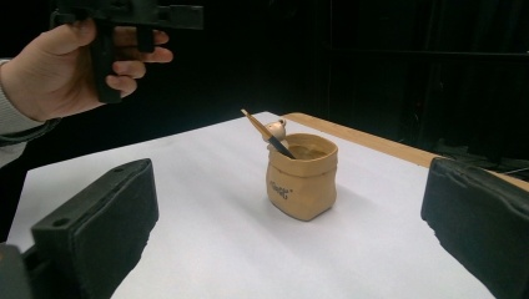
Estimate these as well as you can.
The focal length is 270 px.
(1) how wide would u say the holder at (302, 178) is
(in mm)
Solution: I'd put it at 78mm.
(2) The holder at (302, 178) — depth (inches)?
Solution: I'd estimate 11.1in.
